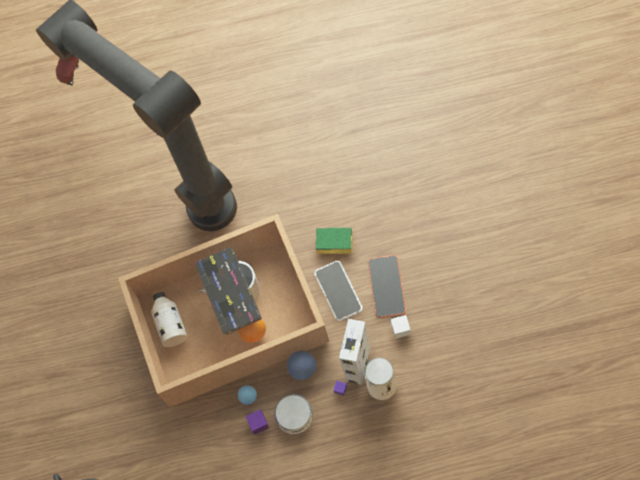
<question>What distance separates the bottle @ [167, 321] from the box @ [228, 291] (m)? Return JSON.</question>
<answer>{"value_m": 0.17}</answer>
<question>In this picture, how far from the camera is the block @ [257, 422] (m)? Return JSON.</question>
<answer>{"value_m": 2.40}</answer>
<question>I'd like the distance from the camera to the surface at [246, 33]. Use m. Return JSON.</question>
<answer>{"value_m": 2.87}</answer>
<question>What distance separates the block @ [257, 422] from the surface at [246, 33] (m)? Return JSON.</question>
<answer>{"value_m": 1.07}</answer>
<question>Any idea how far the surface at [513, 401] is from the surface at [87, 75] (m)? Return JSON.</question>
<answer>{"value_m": 1.41}</answer>
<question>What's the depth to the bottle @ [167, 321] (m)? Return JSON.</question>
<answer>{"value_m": 2.49}</answer>
